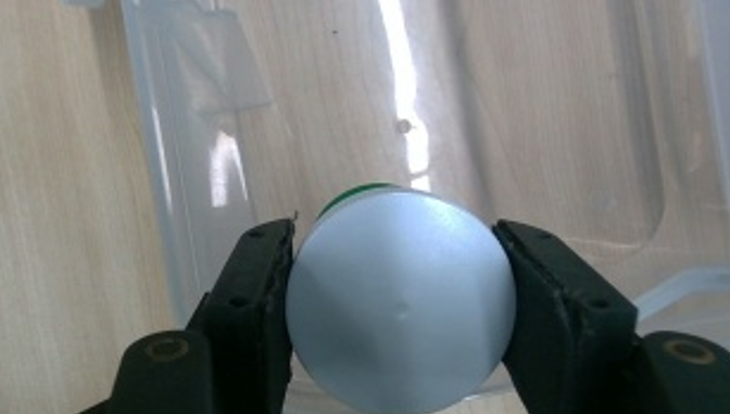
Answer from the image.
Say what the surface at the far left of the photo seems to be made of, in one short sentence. It seems to be made of light-coloured wood, or something with a wood-grain finish.
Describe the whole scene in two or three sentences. A black two-fingered gripper holds a round object with a smooth, pale blue-grey top and a bit of green showing behind it. Beneath it is a clear plastic container resting on a light wood-grain surface. Bright reflections shine off the plastic.
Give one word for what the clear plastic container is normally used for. Storage
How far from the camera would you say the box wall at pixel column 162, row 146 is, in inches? 8.4 in
